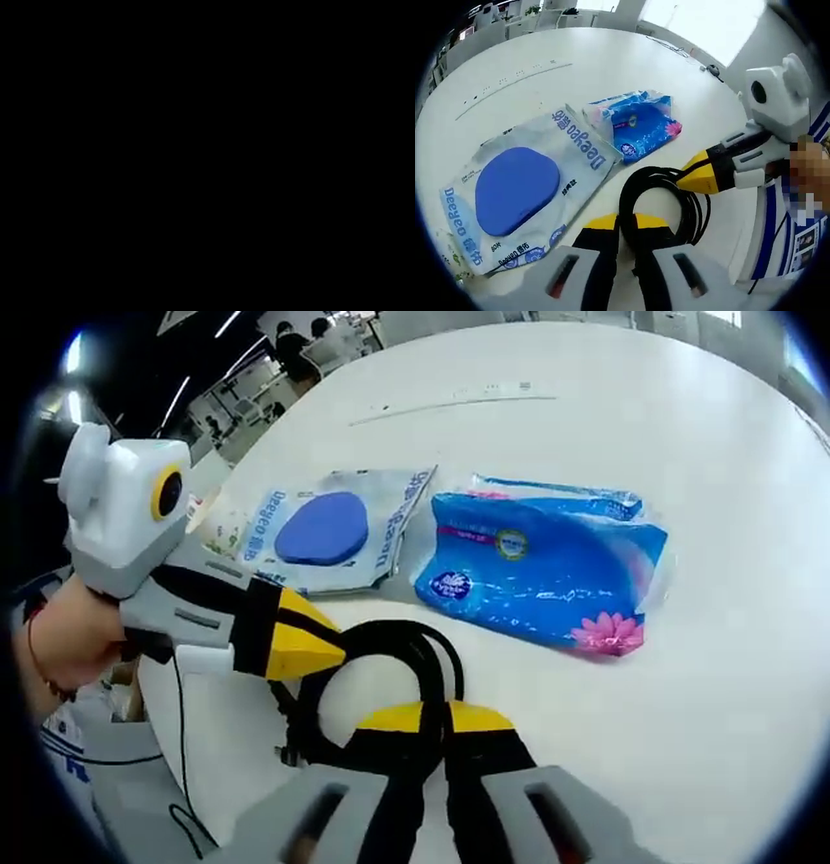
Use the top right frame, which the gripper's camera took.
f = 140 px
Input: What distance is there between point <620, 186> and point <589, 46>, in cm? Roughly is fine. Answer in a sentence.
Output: The straight-line distance between point <620, 186> and point <589, 46> is 45 centimetres.
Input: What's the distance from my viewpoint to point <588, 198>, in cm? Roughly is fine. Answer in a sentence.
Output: The estimated depth of point <588, 198> from the camera is 12 centimetres.
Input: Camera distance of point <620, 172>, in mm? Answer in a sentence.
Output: Point <620, 172> sits 150 millimetres from the camera.
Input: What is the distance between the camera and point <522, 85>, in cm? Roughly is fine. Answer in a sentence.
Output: The estimated depth of point <522, 85> from the camera is 17 centimetres.
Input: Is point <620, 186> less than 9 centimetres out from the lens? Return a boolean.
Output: False
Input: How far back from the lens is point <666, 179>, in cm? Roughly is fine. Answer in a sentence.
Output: From the viewpoint of this photo, point <666, 179> is 16 centimetres away.
